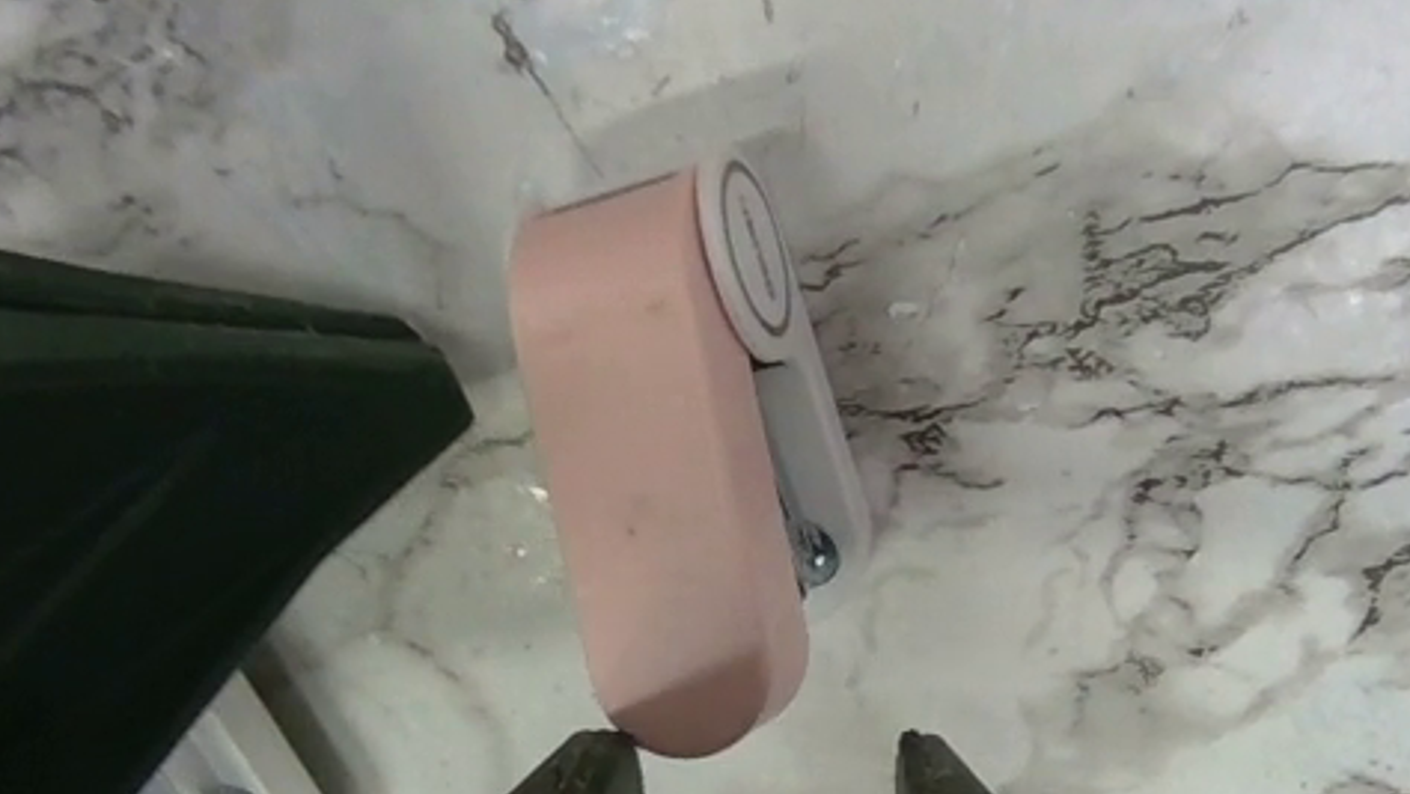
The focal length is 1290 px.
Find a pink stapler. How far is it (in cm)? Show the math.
Location: (667, 349)
Edge pixels: (628, 187), (761, 721)
Size in the image = sqrt((761 - 628)^2 + (721 - 187)^2) = 550 px
Physical size ≈ 6.0 cm
Distance from the camera = focal length * physical size / size in the image = 1290 * 6.0 / 550 = 14.1 cm
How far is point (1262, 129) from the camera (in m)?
0.149
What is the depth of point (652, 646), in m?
0.143
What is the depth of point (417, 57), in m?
0.163
